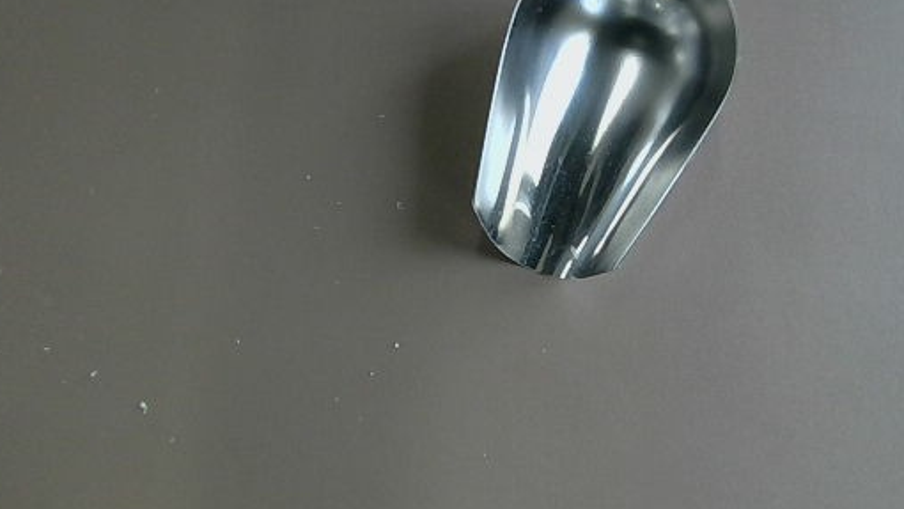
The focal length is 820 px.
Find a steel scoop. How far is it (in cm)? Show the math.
Location: (621, 45)
Edges: (516, 8), (732, 70)
Size in pixels = √((732 - 516)² + (70 - 8)²) = 225 px
Real size ≈ 9.6 cm
Depth = focal length · real size / size in pixels = 820 · 9.6 / 225 = 35.0 cm
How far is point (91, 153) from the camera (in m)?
0.38
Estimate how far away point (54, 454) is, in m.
0.36
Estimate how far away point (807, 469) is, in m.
0.36
